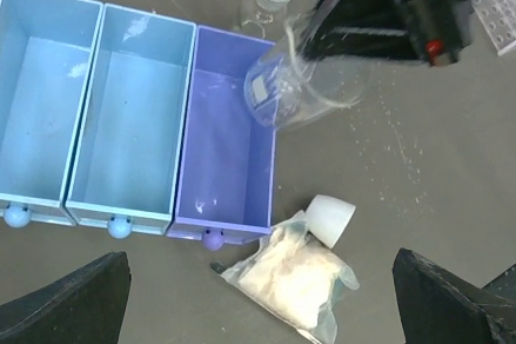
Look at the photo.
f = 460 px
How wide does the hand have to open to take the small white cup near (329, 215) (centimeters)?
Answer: about 3.8 centimeters
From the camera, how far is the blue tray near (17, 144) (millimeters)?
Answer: about 382 millimeters
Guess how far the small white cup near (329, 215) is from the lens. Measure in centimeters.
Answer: about 41.3 centimeters
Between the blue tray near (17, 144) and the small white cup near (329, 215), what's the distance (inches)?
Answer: about 10.8 inches
